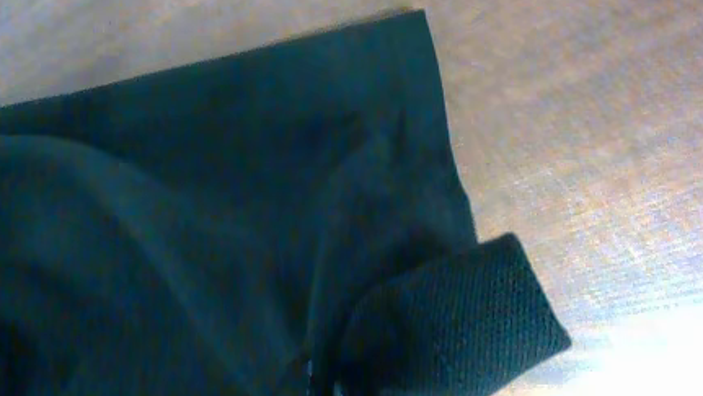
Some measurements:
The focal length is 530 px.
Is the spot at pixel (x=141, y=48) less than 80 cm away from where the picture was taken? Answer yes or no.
yes
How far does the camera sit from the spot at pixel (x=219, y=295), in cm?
Around 28.2 cm.
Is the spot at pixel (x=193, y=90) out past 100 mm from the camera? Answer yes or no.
yes
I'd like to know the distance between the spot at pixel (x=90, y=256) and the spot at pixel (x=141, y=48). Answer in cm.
It's about 13.5 cm.
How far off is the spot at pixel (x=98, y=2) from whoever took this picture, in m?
Approximately 0.340 m.
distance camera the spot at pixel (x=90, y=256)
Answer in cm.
It's roughly 29.5 cm from the lens.
